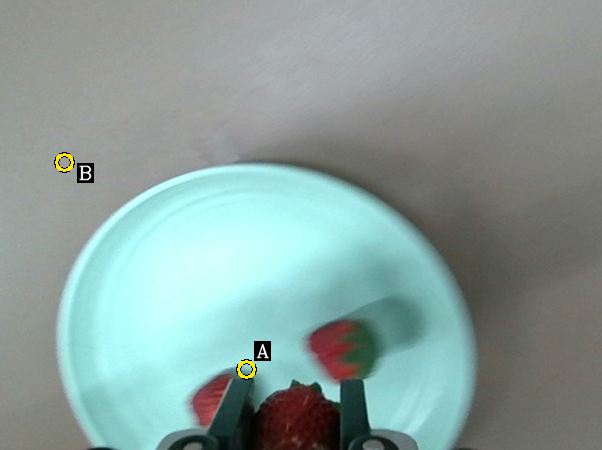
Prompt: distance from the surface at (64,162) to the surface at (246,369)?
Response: 14.0 centimeters.

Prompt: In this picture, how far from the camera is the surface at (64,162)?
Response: 25.5 centimeters.

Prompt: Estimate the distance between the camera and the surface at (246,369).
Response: 26.4 centimeters.

